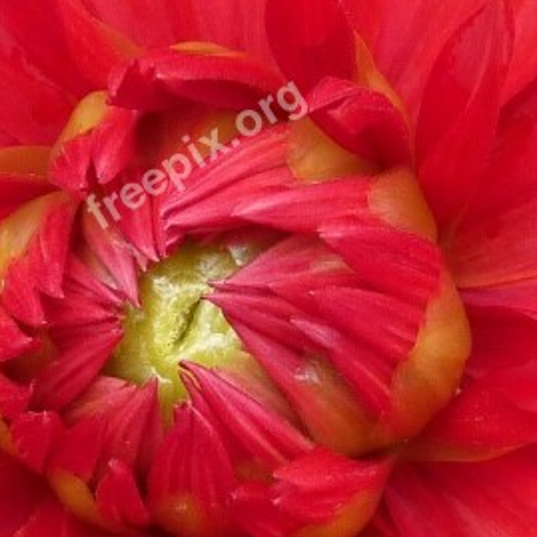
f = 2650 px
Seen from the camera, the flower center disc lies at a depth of 22.1 cm.
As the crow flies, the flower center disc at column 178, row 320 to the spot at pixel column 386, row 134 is 2.3 cm.
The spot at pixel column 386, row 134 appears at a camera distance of 22.1 cm.
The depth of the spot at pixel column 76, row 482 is 22.1 cm.
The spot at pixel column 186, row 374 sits 21.8 cm from the camera.
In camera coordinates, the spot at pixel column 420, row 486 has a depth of 22.7 cm.
